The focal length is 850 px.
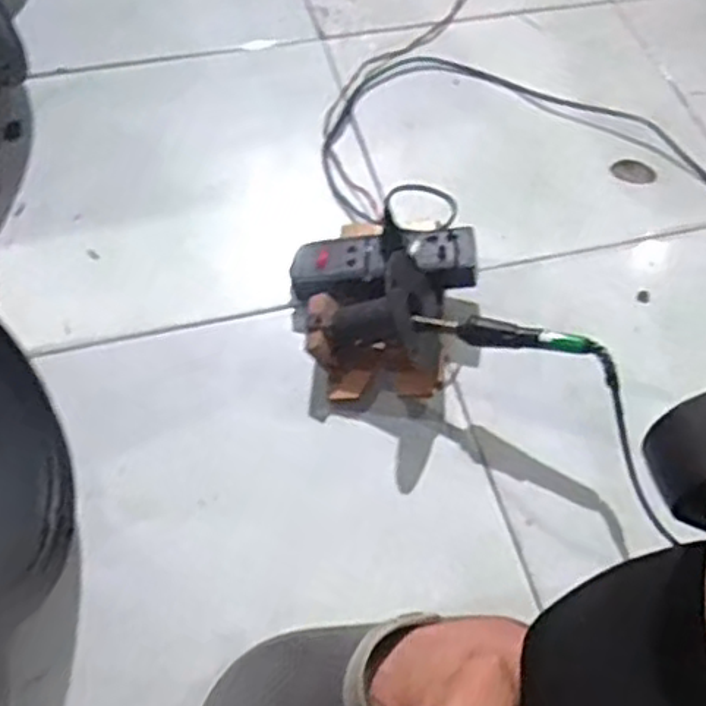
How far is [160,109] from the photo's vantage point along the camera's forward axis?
94.0cm

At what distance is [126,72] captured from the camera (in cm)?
97.4

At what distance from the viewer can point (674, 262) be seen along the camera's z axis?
2.754ft

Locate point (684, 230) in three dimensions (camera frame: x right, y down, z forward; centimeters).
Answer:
(34.7, -12.8, 86.9)

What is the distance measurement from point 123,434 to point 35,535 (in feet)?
0.39

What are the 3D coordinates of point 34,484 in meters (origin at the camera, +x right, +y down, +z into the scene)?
(-0.241, 0.099, 0.652)

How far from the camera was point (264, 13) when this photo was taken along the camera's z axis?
1064mm

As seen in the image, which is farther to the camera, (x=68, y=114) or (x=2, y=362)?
(x=68, y=114)

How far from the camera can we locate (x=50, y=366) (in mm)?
753

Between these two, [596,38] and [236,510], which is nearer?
[236,510]

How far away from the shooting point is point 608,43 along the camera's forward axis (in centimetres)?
103.8

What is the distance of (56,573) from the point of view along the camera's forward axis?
64.8 cm

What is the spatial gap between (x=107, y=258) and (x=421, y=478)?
37.9 cm

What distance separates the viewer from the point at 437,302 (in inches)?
29.28

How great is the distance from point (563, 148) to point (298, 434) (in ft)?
1.48

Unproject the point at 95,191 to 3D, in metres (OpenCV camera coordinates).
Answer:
(-0.263, -0.166, 0.874)

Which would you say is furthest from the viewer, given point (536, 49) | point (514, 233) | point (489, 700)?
point (536, 49)

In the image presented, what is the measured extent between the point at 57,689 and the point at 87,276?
1.248 ft

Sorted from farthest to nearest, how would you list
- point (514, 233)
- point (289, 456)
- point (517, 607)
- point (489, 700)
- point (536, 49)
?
point (536, 49)
point (514, 233)
point (289, 456)
point (517, 607)
point (489, 700)

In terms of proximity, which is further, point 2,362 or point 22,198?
point 22,198

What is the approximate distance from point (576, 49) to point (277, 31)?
0.37 m

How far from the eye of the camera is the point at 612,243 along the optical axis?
2.797 ft

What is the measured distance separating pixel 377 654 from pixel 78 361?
0.38m
